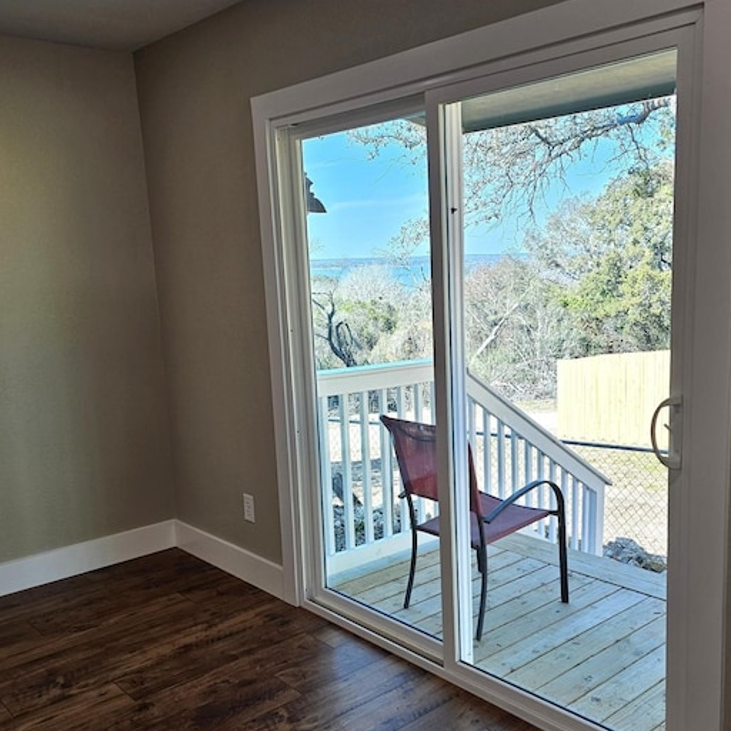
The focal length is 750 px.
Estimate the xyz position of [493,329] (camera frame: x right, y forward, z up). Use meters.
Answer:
(0.40, 2.34, 0.11)

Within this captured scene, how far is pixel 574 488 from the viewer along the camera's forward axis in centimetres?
226

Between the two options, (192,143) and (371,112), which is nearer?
(371,112)

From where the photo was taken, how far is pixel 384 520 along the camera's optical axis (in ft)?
10.3

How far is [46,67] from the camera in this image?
3.41 m

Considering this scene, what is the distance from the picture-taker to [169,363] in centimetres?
383

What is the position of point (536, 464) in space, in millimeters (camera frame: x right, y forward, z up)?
(546, 2369, -317)

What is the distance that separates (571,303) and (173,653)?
1959 millimetres

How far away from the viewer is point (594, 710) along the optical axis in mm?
2201

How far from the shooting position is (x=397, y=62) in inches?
93.0

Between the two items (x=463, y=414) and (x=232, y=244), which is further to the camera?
(x=232, y=244)

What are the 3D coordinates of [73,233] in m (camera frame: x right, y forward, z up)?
(-1.35, 3.55, 0.61)

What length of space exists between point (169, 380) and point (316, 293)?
121cm

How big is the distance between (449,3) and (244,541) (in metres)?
2.39

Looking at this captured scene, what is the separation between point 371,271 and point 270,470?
1.00 m

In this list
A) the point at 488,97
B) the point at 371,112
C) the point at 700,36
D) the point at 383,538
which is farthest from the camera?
the point at 383,538

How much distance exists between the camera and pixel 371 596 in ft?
9.94

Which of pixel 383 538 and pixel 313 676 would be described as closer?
pixel 313 676

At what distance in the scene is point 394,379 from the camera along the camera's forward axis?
2913mm

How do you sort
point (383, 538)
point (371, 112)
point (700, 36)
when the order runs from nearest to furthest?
point (700, 36), point (371, 112), point (383, 538)

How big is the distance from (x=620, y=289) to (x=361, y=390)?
50.8 inches

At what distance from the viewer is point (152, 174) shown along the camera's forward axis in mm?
3700

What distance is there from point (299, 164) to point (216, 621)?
1.87 meters
